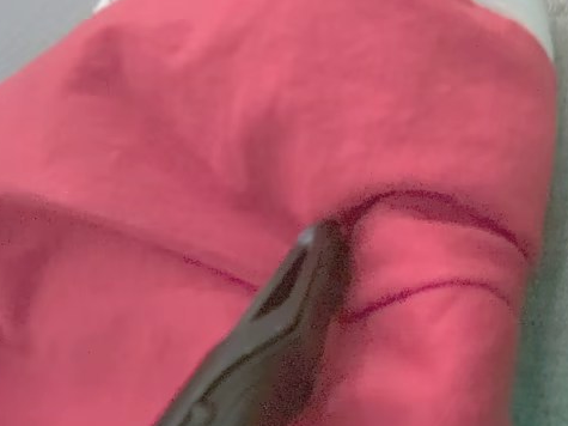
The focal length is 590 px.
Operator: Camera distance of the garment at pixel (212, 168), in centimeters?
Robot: 11.1 cm
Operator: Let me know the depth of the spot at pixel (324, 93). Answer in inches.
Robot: 3.9 in
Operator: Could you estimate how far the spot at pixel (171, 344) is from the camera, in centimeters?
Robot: 11.1 cm
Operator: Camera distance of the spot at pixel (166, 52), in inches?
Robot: 4.4 in
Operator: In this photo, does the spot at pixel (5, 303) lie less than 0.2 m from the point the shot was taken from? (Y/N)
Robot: Y
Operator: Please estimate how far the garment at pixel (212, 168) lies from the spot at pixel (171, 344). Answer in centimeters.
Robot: 3.1 cm
